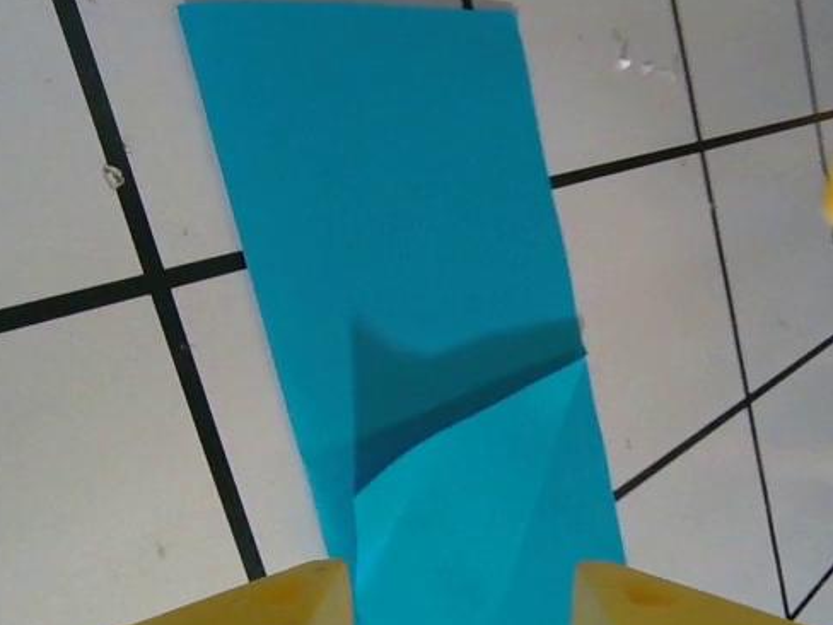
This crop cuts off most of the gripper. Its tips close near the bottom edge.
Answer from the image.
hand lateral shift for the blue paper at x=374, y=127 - Left by 0.02 meters.
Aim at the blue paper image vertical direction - Up.
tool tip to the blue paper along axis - 0.10 meters.
